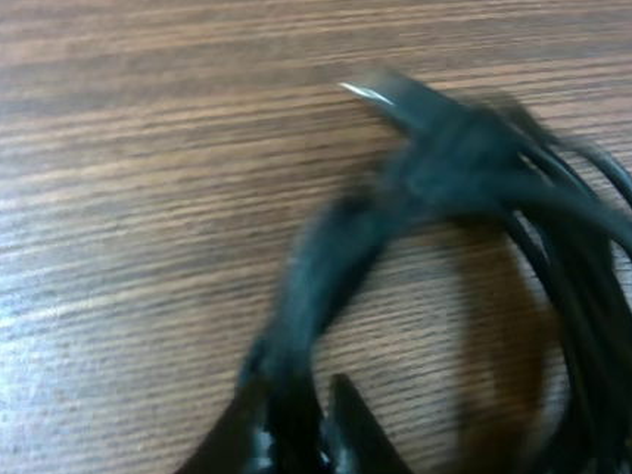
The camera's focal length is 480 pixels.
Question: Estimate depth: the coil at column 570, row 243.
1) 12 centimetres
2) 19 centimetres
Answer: 1

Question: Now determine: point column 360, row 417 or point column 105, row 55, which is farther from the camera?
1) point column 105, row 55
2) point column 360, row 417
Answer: 1

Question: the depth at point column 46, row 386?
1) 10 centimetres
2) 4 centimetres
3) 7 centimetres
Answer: 1

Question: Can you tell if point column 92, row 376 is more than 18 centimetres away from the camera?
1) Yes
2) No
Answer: 2

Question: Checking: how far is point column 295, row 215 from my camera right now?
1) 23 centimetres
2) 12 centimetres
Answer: 2

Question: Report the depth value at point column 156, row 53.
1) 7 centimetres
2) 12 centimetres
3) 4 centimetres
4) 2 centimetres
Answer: 2

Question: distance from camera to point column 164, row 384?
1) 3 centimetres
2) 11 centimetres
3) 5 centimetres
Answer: 2

